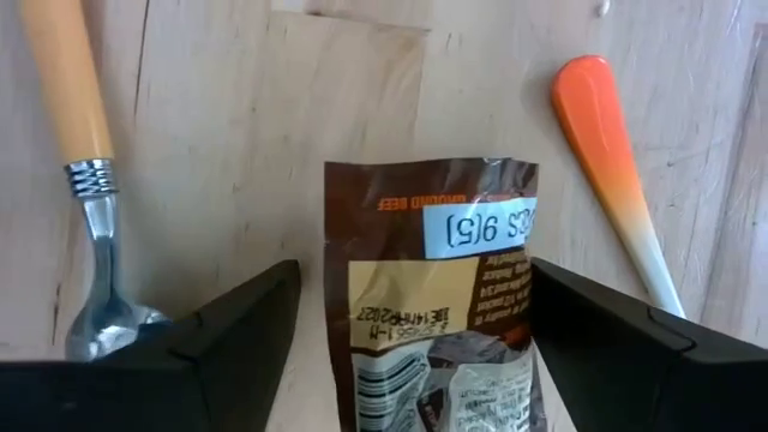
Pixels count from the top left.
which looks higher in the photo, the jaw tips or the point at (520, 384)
the jaw tips
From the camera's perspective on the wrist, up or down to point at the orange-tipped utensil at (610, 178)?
up
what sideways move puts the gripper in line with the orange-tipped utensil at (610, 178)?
right: 50 millimeters
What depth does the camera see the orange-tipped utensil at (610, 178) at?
103 millimeters
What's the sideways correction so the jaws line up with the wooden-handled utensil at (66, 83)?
left: 91 millimeters
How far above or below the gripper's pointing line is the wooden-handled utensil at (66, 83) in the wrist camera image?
up: 52 millimeters
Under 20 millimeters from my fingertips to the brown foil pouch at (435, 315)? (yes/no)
no
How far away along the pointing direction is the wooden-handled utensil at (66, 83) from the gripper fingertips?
8 millimeters
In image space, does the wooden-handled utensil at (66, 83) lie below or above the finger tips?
above
